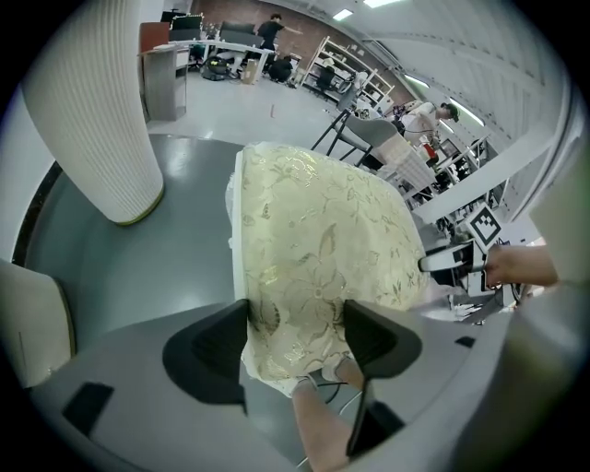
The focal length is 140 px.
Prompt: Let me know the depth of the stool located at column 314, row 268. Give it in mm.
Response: 98 millimetres.

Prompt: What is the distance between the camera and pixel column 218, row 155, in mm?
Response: 595 millimetres.

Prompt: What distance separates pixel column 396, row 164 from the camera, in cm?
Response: 124.0 centimetres.

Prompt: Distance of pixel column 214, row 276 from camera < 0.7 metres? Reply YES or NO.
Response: YES.

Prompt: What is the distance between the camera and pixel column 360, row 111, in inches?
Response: 102.0 inches.

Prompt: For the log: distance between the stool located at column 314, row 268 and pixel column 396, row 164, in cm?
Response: 175.0 centimetres.

